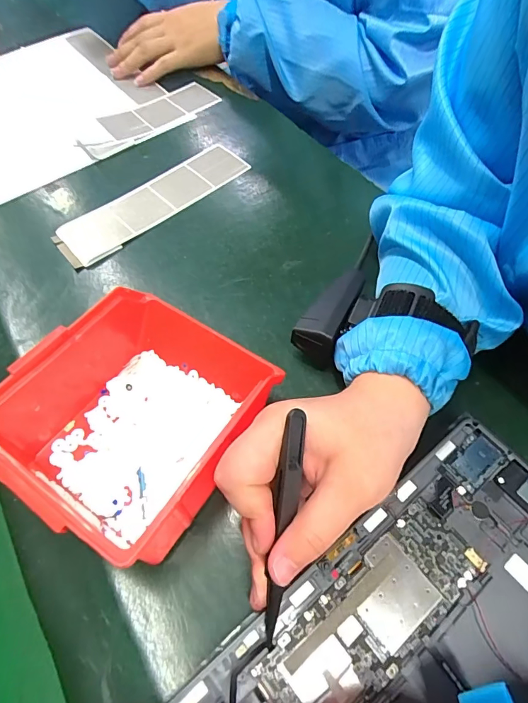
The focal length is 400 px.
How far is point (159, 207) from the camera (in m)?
0.39
